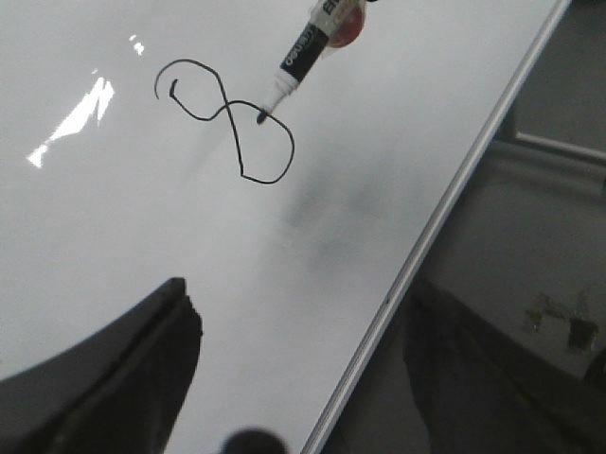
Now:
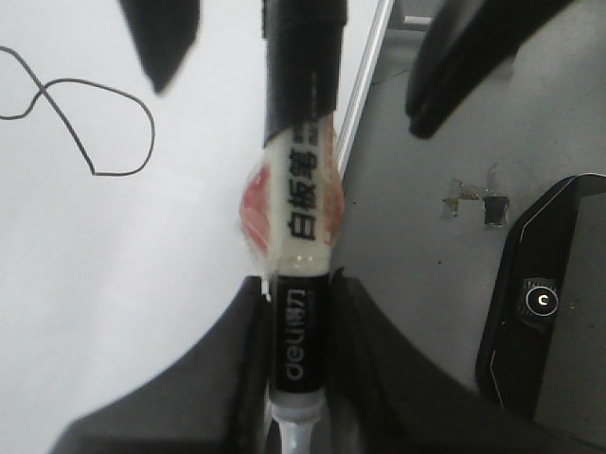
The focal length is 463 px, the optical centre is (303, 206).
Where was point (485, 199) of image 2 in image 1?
[571, 320]
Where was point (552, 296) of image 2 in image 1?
out of view
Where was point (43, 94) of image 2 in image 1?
[226, 108]
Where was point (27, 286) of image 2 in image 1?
[173, 246]
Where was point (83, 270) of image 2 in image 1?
[213, 247]
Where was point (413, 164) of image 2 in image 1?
[500, 267]
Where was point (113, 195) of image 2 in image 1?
[250, 196]
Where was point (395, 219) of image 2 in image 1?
hidden
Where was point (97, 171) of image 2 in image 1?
[244, 174]
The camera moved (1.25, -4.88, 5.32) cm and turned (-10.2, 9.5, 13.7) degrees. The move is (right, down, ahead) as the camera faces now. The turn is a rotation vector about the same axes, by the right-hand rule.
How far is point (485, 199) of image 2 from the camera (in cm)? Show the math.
Match in image 1: (571, 320)
Lens distortion: small
With the camera's turn undone = (571, 320) rotated by (10.2, -9.5, -13.7) degrees = (482, 179)
Disparity in y = 179 - 199 = -20 px
Pixels from centre = 179 - 206 = -27 px
Depth = (focal length * move down - pixels from centre * move ahead) / disparity = (463 * (-4.88) - (-27) * 5.32) / (-20) = (-2259.44 - (-143.64)) / (-20) = -2115.8 / (-20) = 105.8 cm
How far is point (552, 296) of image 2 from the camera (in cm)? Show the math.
Match in image 1: out of view, so can't triangulate
Estimated depth ~ 79.8 cm
